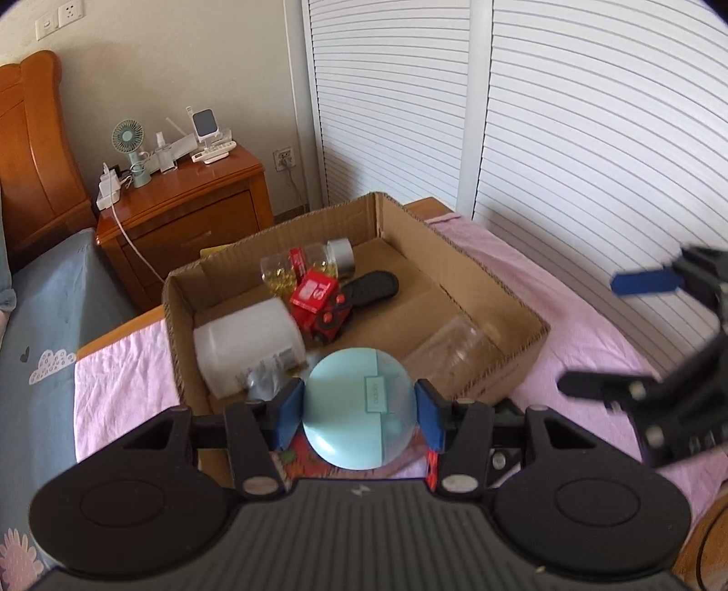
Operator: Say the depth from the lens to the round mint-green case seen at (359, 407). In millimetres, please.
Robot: 131
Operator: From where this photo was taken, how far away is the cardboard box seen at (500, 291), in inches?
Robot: 9.8
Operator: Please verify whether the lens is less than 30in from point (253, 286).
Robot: Yep.
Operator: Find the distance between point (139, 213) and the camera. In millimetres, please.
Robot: 675
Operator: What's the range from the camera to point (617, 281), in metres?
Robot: 0.186
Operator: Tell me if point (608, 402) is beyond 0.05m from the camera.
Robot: Yep.
